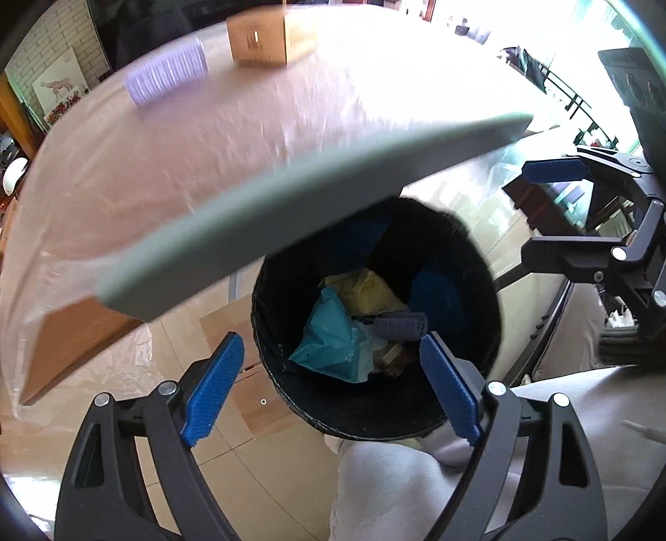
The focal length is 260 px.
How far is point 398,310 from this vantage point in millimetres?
325

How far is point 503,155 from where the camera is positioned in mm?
332

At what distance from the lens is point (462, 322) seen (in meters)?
0.242

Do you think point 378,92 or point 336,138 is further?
point 378,92

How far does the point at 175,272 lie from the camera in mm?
79

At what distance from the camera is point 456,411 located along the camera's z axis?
2.75 inches

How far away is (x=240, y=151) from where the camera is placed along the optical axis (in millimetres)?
111

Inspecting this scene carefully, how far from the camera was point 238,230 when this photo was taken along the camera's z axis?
0.083 metres

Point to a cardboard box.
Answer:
[266, 39]

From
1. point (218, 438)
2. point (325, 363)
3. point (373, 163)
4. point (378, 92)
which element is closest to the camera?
point (373, 163)

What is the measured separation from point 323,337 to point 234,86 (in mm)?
233

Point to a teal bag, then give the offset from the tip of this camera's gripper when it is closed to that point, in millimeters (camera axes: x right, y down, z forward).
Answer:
(329, 337), offset (0, 29, 117)

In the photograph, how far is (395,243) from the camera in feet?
0.944

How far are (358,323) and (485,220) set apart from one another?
104.6 centimetres

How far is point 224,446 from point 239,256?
0.839 m

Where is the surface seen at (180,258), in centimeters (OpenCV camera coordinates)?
(-5.0, -0.5, 7.6)

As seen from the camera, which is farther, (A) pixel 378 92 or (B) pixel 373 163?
(A) pixel 378 92

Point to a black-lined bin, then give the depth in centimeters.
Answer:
[478, 333], 21.3 centimeters

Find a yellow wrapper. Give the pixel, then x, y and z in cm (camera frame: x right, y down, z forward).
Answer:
(366,291), at (4.4, 2.2, 30.7)

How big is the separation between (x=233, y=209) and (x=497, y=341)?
8.91 inches

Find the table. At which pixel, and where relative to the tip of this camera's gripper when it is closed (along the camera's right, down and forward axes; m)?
(291,199), offset (-0.013, -0.060, -0.045)

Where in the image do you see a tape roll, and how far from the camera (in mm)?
(391,358), 309 mm

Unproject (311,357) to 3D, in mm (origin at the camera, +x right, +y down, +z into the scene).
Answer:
(-18, 82, 243)
